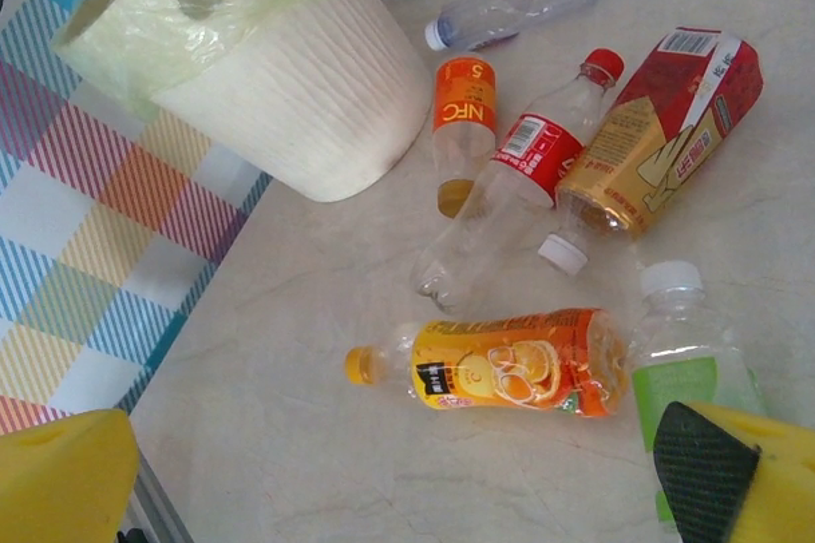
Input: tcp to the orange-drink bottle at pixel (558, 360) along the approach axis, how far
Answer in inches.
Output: ~6.6 in
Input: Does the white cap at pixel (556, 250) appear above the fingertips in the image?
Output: Yes
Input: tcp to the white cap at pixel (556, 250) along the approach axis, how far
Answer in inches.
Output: ~9.7 in
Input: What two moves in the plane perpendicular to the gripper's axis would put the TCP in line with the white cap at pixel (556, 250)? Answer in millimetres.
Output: 111 mm right and 93 mm down
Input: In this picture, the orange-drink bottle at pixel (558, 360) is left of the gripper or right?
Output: Right
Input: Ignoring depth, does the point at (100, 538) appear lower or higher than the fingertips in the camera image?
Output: Lower
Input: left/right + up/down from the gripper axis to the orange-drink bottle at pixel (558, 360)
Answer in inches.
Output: 3.7 in right and 4.8 in down
